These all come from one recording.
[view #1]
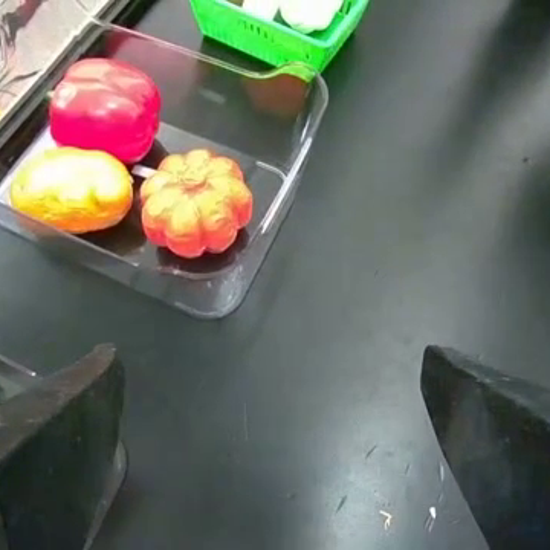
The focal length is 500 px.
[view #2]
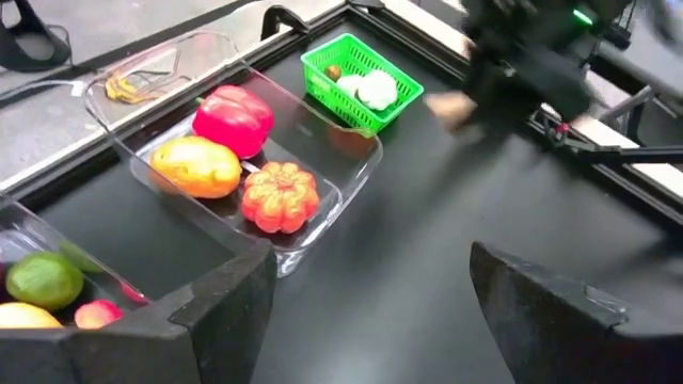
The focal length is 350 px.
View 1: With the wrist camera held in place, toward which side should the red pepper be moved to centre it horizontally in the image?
right
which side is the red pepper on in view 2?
left
